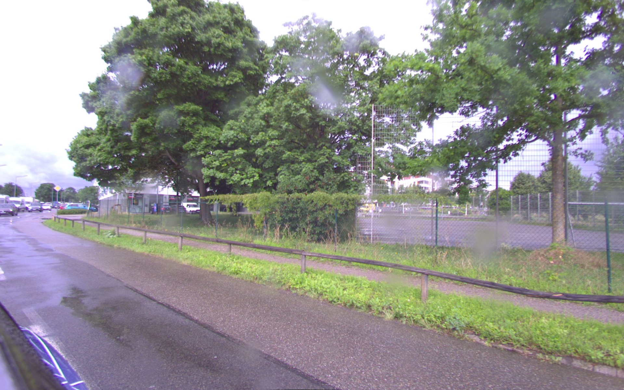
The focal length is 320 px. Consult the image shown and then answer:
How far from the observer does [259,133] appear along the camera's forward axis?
48.3 feet

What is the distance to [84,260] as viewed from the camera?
817 centimetres

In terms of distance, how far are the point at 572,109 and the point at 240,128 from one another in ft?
42.2

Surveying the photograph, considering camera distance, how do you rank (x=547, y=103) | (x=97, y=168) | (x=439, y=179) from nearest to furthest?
(x=547, y=103), (x=439, y=179), (x=97, y=168)

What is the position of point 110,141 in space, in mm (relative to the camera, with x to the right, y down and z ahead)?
(-12338, -3206, 20362)

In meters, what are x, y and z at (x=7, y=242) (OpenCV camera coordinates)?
(-11.29, 1.77, 12.20)

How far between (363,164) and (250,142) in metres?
5.95

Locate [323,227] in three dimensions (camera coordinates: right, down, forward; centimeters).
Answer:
(80, 155, 1564)

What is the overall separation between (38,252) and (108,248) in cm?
240

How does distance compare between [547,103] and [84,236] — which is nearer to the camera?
[547,103]

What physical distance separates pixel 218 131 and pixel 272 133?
4525mm

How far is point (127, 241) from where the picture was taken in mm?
11854

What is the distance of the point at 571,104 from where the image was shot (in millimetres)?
9017

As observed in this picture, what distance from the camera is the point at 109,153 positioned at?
1976cm

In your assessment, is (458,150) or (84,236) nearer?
(458,150)

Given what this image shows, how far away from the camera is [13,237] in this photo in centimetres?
1402

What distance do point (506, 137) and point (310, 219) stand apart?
7.37 metres

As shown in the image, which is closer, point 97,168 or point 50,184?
point 97,168

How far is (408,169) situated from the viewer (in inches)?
423

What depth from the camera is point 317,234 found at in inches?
535

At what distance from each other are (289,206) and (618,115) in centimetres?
1104

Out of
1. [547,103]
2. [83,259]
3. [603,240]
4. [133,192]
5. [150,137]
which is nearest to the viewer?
[83,259]

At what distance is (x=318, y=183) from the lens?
47.4ft
